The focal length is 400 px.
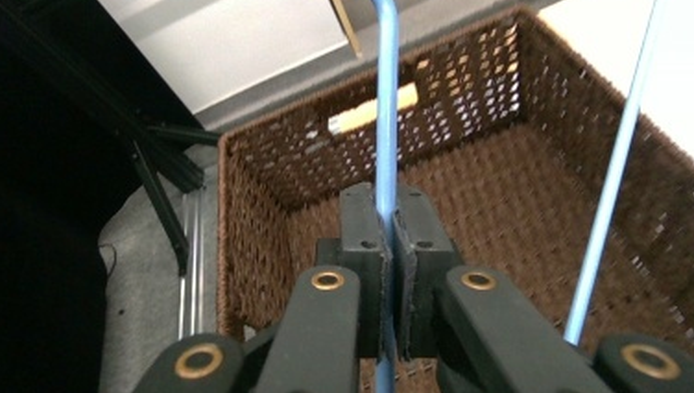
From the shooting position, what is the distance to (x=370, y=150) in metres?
0.37

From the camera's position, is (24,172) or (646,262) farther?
(24,172)

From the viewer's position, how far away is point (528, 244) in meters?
0.32

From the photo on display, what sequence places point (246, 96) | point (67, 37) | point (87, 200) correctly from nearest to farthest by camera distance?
point (67, 37) < point (87, 200) < point (246, 96)

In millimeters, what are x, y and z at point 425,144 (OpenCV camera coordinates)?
(74, -49, 381)

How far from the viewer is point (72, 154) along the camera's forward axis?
3.622 feet

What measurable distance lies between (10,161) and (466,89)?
1173mm

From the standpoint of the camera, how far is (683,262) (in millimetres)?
230

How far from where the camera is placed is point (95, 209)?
124.7 centimetres

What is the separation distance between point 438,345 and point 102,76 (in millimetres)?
1225

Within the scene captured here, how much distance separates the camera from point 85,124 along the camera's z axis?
1.08m

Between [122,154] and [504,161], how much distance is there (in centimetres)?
118.1

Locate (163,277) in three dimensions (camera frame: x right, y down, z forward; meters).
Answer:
(-0.569, 0.251, 1.228)

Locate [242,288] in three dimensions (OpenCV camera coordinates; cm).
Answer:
(-7.0, 6.2, 26.9)

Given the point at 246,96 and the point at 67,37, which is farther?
the point at 246,96

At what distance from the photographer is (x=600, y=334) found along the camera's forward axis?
0.27m

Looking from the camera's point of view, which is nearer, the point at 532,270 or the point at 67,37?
the point at 532,270

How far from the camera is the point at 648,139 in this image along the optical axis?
0.709ft

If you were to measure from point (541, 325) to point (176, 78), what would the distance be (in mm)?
1519

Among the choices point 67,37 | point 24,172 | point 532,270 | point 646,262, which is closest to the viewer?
point 646,262

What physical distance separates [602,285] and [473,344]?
27.3cm

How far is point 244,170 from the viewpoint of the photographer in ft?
1.12

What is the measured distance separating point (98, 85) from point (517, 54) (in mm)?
1054
